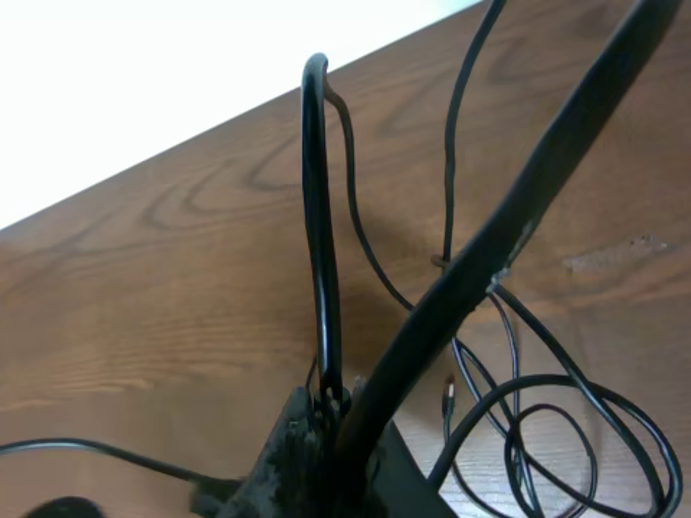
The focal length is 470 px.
### depth of the point at x=259, y=323
590 mm

### Depth-wise, which is further back, the point at x=386, y=128 or the point at x=670, y=324?
the point at x=386, y=128

### Is the point at x=661, y=265 at less than 200 mm from the camera?
no

### The point at x=301, y=41 or the point at x=218, y=302: which one is nearer the camera?
the point at x=301, y=41

### What's the depth to the point at x=431, y=430?
480 mm

### Distance between the point at x=301, y=41 and the point at x=386, y=128 please
140 mm

